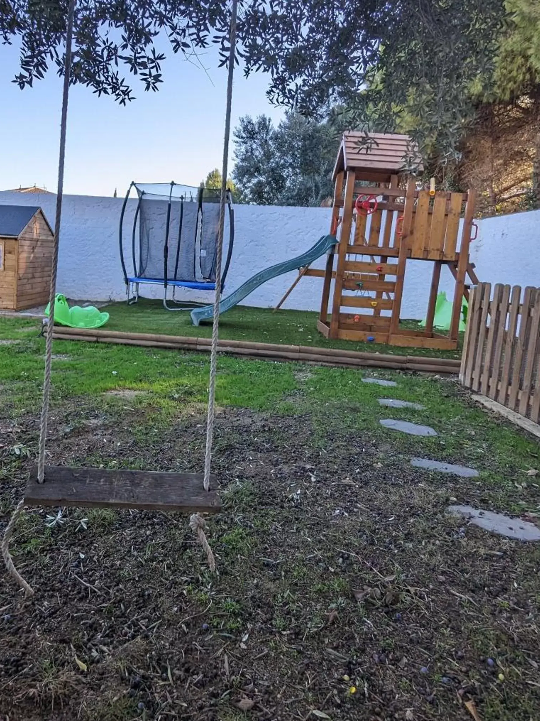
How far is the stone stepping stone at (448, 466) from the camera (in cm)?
275.8
